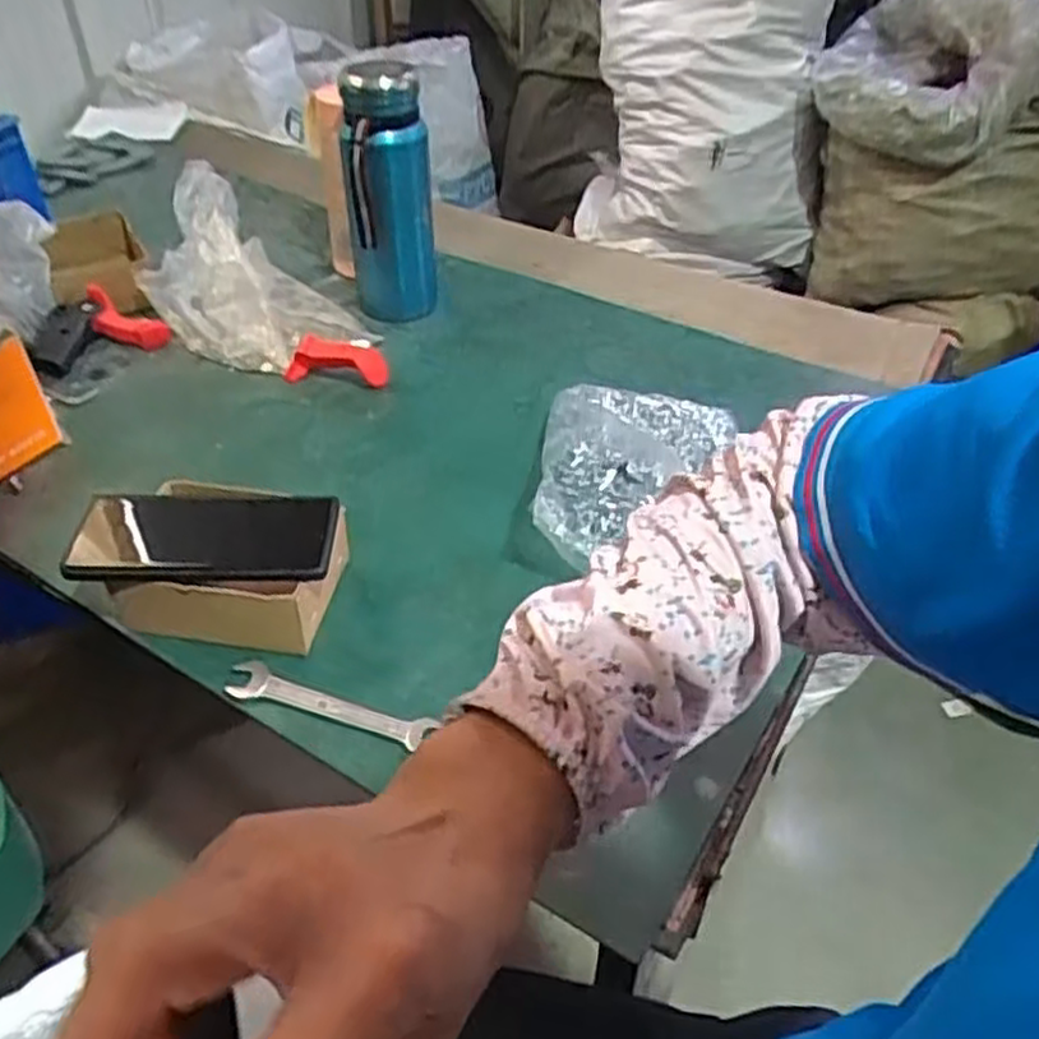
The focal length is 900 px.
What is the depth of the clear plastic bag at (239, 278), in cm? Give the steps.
Opposite edges: (189, 160), (369, 345)
True size ~ 22.3 cm
Size in pixels = sqrt((369 - 189)**2 + (345 - 160)**2) = 258 px
Distance from the camera = focal length * true size / size in pixels = 900 * 22.3 / 258 = 77.8 cm
